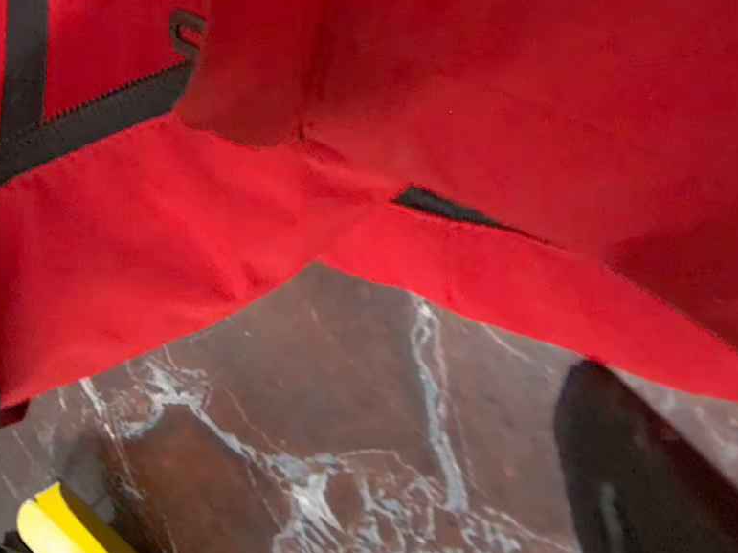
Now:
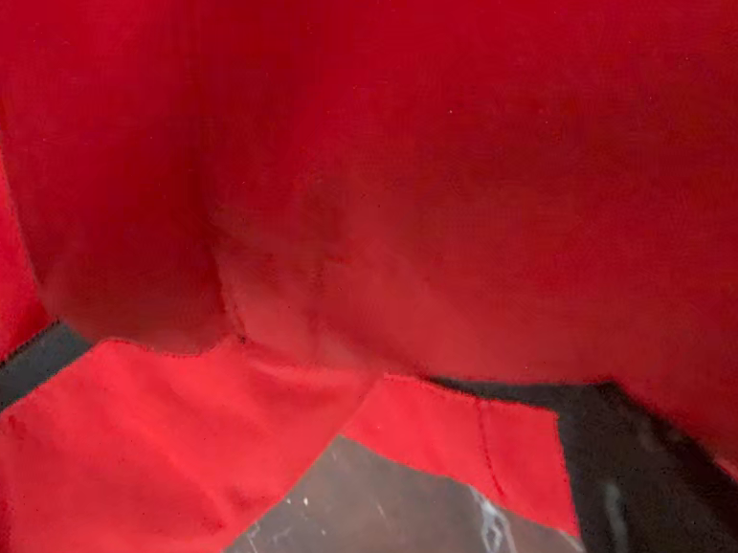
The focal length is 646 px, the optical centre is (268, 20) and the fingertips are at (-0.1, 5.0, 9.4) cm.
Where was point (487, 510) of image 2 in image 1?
[423, 313]
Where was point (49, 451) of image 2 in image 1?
[69, 212]
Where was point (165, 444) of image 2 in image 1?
[189, 220]
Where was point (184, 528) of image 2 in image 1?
[194, 296]
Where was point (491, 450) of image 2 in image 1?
[450, 262]
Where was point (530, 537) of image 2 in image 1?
[461, 333]
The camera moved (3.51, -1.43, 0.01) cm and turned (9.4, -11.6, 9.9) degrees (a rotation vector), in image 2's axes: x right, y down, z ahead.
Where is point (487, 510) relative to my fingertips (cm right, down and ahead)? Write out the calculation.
In image 1: (423, 313)
Lens distortion: small
Without the rotation = (423, 313) rotated by (-9.4, 11.6, -9.9) degrees = (663, 435)
Shift in x = 663 - 487 = 176 px
Pixels from centre = 663 - 268 = 395 px
Depth = (focal length · move right - pixels from centre · move ahead) / shift = (646 · 3.51 - 395 · 0.01) / 176 = (2267.46 - 3.95) / 176 = 2263.51 / 176 = 12.9 cm
Right of the camera ≈ 4.4 cm
Down from the camera ≈ 9.2 cm
Offset = (right, down, depth) - fingertips = (4.4, 9.2, 12.9) - (-0.1, 5.0, 9.4) = (4.5, 4.2, 3.5) cm
Between the fingers? no
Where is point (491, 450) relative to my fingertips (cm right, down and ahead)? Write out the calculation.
In image 1: (450, 262)
Lens distortion: small
Without the rotation = (450, 262) rotated by (-9.4, 11.6, -9.9) degrees = (682, 367)
Shift in x = 682 - 491 = 191 px
Pixels from centre = 682 - 268 = 414 px
Depth = (focal length · move right - pixels from centre · move ahead) / shift = (646 · 3.51 - 414 · 0.01) / 191 = (2267.46 - 4.14) / 191 = 2263.32 / 191 = 11.8 cm
Right of the camera ≈ 4.1 cm
Down from the camera ≈ 7.3 cm
Offset = (right, down, depth) - fingertips = (4.1, 7.3, 11.8) - (-0.1, 5.0, 9.4) = (4.2, 2.3, 2.4) cm
Between the fingers? no
